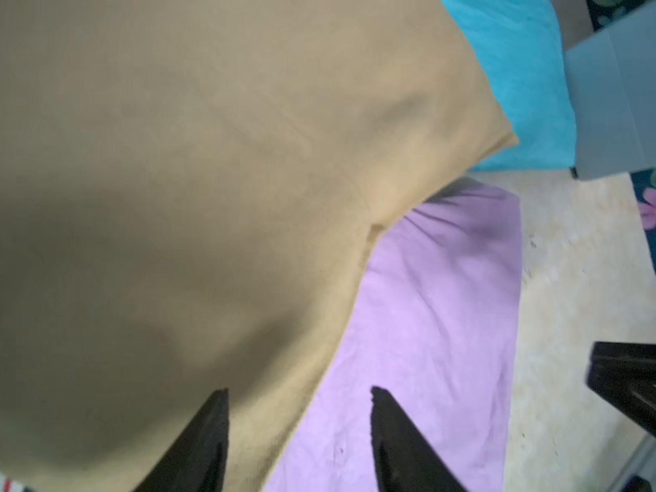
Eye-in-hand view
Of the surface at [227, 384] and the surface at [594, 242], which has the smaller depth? surface at [227, 384]
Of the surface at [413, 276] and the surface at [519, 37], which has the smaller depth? surface at [413, 276]
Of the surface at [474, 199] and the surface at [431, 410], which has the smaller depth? surface at [431, 410]
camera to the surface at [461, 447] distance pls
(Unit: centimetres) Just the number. 23.5
